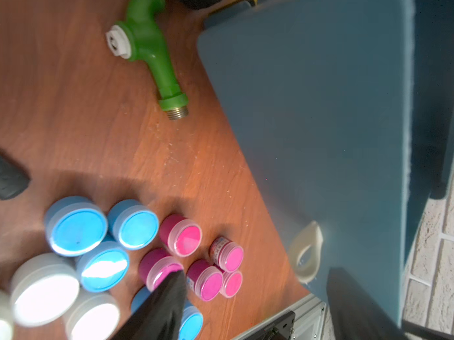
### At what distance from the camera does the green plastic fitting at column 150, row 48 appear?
It's roughly 18.6 centimetres from the lens.

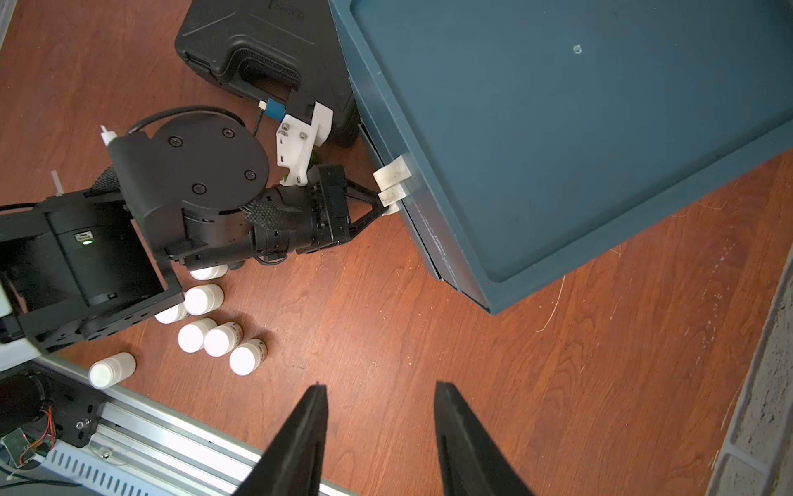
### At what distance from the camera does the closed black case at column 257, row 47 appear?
It's roughly 31.4 centimetres from the lens.

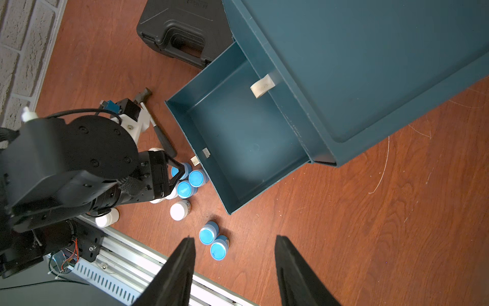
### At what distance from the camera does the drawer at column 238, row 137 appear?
It's roughly 33.5 centimetres from the lens.

